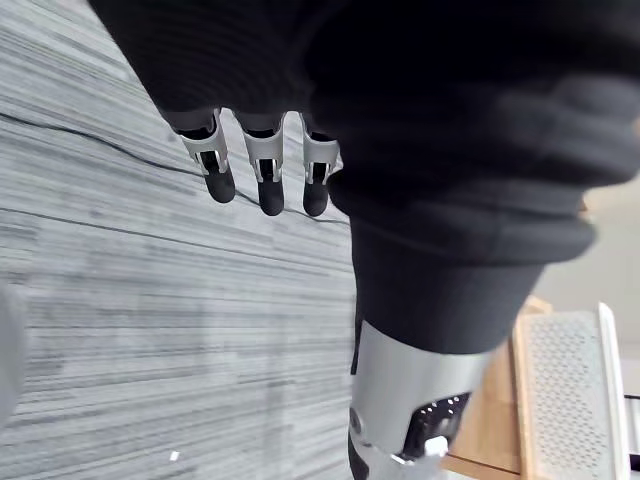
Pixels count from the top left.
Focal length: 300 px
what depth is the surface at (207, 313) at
about 25.2 in
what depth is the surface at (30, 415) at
about 17.1 in
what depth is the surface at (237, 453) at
about 25.2 in
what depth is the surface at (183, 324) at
about 23.8 in
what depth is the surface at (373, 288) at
about 2.9 in
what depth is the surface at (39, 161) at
about 19.0 in
